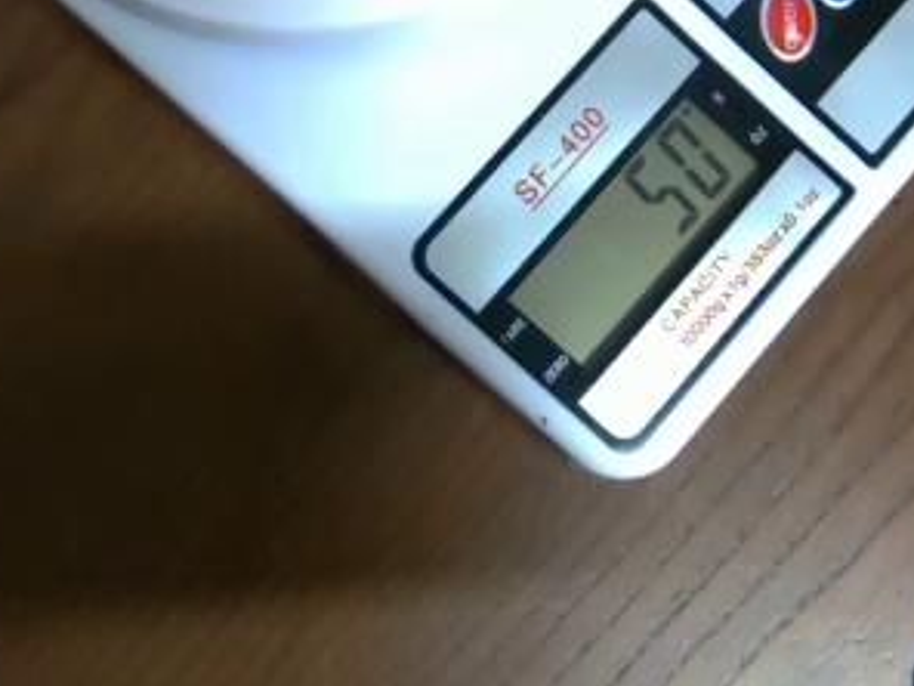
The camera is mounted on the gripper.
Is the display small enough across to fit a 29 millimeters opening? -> Yes.
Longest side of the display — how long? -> 50 millimeters.
